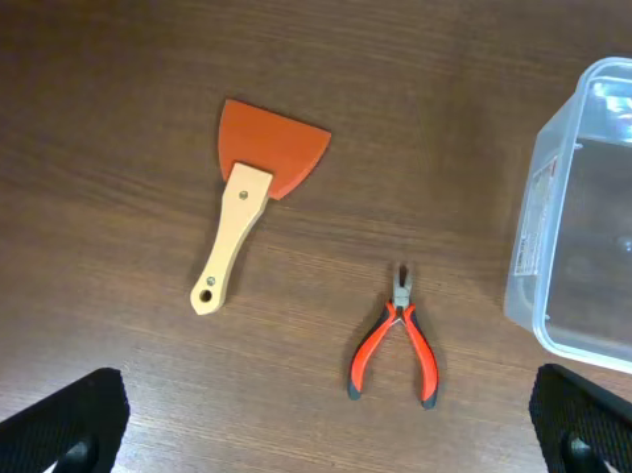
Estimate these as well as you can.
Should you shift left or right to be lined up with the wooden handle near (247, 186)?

left

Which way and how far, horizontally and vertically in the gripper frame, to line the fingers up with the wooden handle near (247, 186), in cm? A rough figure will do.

left 7 cm / down 5 cm

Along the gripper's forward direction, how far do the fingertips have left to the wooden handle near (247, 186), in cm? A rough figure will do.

27 cm

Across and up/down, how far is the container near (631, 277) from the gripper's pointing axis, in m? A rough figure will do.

right 0.24 m / down 0.11 m

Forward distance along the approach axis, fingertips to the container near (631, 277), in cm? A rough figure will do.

22 cm

